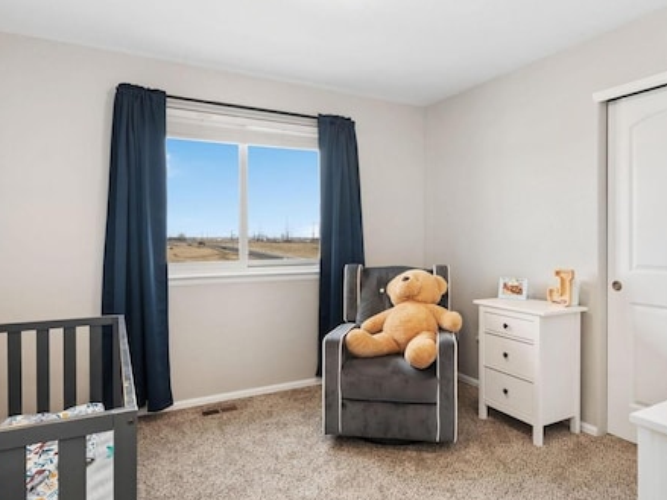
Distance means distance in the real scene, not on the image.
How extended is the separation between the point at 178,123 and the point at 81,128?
570 mm

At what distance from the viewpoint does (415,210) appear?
3991 millimetres

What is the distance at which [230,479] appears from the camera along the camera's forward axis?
2.24 metres

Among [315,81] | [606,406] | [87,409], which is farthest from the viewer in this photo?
[315,81]

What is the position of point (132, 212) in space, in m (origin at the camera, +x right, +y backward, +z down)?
(-1.22, -2.95, -0.23)

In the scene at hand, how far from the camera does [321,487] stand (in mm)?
2117

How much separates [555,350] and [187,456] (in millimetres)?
2100

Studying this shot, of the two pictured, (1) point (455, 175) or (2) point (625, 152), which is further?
(1) point (455, 175)

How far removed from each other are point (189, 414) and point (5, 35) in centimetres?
246

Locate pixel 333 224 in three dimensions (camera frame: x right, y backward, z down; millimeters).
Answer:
(15, -3494, -195)

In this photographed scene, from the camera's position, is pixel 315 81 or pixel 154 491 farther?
pixel 315 81

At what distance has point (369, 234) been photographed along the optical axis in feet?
12.4

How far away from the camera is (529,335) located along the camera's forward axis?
8.25 ft

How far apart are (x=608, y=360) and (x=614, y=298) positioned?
14.7 inches

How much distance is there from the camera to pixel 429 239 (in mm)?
3986

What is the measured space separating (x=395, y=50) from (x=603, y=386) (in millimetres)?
2392

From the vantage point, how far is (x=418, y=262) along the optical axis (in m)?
4.02

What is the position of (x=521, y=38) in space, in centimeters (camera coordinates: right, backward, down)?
(111, -260, -124)

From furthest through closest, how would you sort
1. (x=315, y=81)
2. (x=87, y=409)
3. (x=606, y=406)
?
1. (x=315, y=81)
2. (x=606, y=406)
3. (x=87, y=409)

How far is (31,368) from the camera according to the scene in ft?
9.29

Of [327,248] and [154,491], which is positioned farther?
[327,248]

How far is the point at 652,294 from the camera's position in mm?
2316

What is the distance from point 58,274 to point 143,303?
1.61ft
